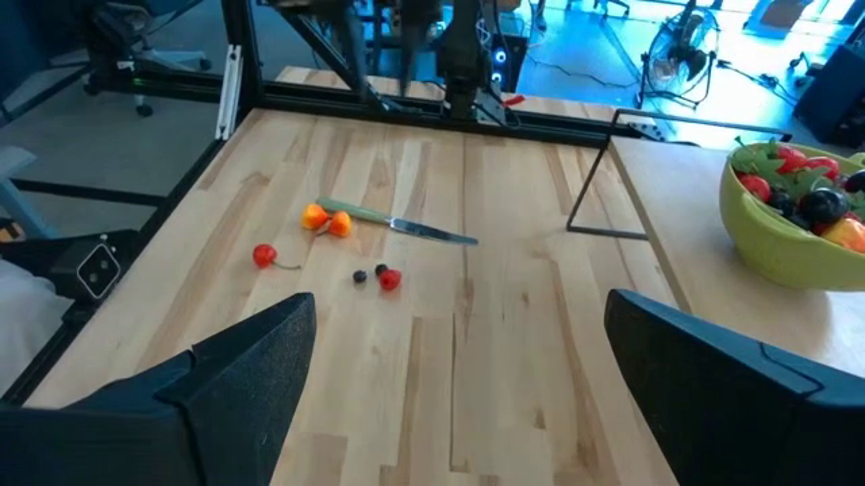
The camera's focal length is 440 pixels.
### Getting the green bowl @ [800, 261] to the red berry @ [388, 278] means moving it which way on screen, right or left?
Left

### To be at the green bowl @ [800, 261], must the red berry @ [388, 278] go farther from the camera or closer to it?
Closer

